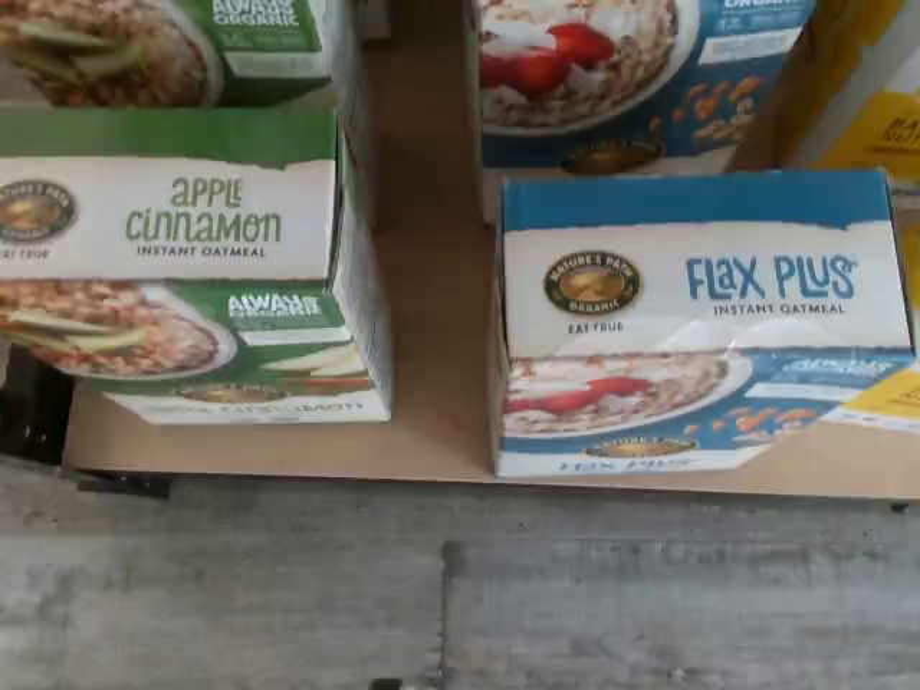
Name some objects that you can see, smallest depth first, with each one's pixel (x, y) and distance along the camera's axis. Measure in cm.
blue oatmeal box: [684, 324], 26.3 cm
green oatmeal box: [190, 266], 27.1 cm
green oatmeal box: [117, 53], 33.6 cm
blue oatmeal box: [584, 86], 35.4 cm
yellow box: [850, 99], 40.3 cm

